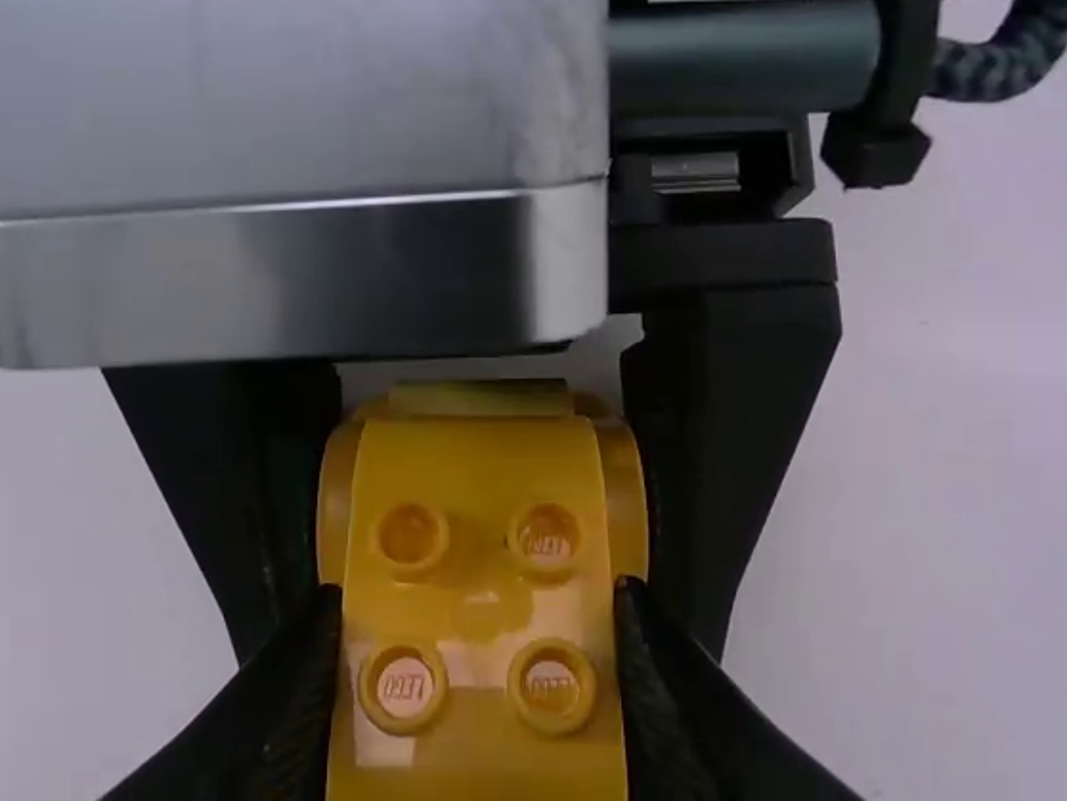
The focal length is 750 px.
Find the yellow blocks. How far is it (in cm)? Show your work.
Pixel: (482, 620)
Endpoints: (343, 591), (614, 591)
Apparent size = 614 - 343 = 271 px
True size ≈ 3.1 cm
Distance from the camera = focal length × true size / apparent size = 750 × 3.1 / 271 = 8.6 cm
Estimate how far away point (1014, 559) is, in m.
0.145
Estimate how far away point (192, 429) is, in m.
0.105
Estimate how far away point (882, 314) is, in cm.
17.6
